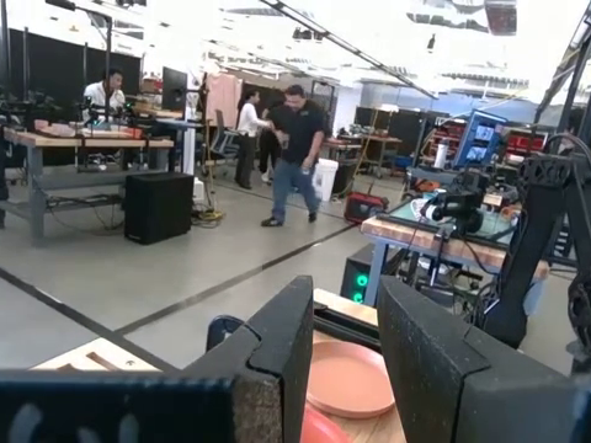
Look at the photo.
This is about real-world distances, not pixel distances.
1. How far is the point at column 224, row 74 away from the point at column 369, row 170? No need to be exact.
250cm
2. Measure the point at column 52, row 197 to the point at column 172, row 401, straight line. No need to be exact.
410cm
3. Report the depth value at the point at column 52, row 197. No need to be exact.
355cm
4. Would you say the point at column 369, row 170 lies more than 900cm from where the camera is?
no
5. Estimate the distance from the camera to the point at column 172, row 401. No need to be exact.
4cm
6. Out of the point at column 424, row 38 and the point at column 26, row 272, which one is the farther away?
the point at column 424, row 38
7. Using depth, how far is the point at column 424, row 38 from the point at column 26, row 272? No need to be exact.
505cm
8. What is the distance between the camera and the point at column 360, row 91? No need to be exact.
569cm
